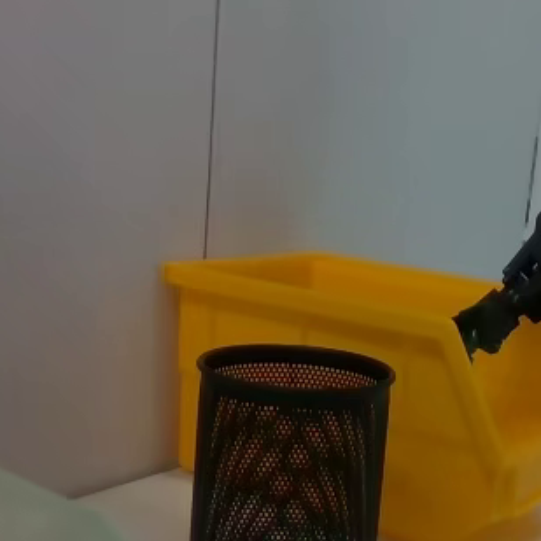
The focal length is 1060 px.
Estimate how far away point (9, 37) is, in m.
0.480
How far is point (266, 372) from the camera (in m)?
0.480
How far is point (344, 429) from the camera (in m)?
0.419
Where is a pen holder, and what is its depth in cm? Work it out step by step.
Location: (291, 489)
Endpoints: (194, 487), (381, 496)
Size in the image = sqrt((381 - 194)^2 + (496 - 487)^2) = 187 px
True size: about 7.7 cm
Depth = focal length * true size / size in the image = 1060 * 7.7 / 187 = 43.6 cm
